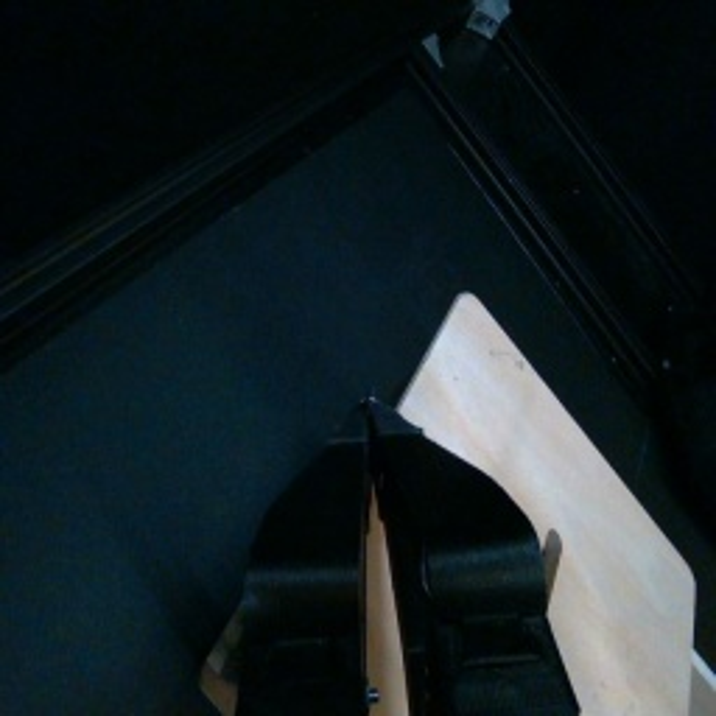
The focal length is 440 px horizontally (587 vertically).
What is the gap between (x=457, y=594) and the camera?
7.1 cm

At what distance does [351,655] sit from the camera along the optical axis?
0.229 ft

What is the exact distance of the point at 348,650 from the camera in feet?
0.23

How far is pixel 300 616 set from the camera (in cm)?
7.0

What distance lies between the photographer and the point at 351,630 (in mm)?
70

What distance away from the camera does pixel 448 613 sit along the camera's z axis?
7.1cm

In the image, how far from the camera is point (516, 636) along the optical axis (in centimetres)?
7.1
